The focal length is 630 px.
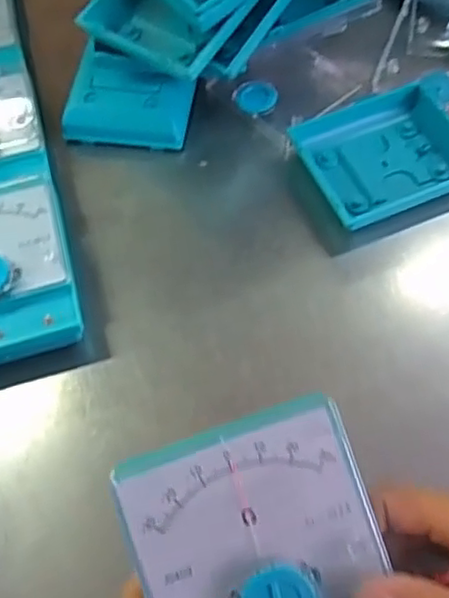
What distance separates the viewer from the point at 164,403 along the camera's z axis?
0.386 metres

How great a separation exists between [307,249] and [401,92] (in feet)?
0.492

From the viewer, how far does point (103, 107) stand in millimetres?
473

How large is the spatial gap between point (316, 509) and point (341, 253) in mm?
208

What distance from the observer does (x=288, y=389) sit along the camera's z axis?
1.263ft

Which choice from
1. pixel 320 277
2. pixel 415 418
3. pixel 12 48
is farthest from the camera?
pixel 12 48

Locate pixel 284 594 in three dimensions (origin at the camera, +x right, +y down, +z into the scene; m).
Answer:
(0.024, 0.118, 0.257)

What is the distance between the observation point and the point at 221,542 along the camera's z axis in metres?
0.265

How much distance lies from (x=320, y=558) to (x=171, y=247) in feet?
0.786

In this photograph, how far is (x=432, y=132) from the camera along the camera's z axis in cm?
46.3

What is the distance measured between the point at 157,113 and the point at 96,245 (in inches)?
4.30

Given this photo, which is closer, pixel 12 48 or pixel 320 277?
pixel 320 277

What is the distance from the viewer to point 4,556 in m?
0.357

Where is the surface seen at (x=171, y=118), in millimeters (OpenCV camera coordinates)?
(-39, -135, 465)

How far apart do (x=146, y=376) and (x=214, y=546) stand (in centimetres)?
14.8

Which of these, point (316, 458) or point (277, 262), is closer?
point (316, 458)

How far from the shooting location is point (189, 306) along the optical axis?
0.419 m

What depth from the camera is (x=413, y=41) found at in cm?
51.4

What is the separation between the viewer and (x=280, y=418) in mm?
269

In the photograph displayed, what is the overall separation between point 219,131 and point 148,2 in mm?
108

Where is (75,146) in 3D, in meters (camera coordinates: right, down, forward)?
(-0.116, -0.120, 0.493)

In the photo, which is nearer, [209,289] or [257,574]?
[257,574]

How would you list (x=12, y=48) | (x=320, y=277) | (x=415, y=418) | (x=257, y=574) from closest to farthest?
(x=257, y=574)
(x=415, y=418)
(x=320, y=277)
(x=12, y=48)
